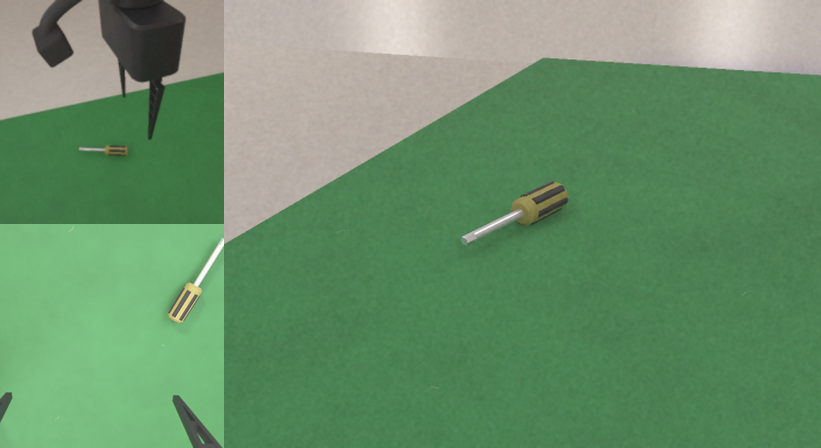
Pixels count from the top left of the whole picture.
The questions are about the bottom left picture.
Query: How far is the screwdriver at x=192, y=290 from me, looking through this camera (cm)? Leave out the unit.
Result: 37.3
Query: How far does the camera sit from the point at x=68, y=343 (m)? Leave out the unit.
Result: 0.423
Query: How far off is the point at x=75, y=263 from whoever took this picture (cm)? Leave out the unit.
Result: 37.9
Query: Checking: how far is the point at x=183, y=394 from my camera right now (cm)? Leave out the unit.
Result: 46.2
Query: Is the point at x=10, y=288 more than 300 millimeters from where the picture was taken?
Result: Yes.
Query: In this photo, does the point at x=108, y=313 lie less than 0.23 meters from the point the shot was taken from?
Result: No.
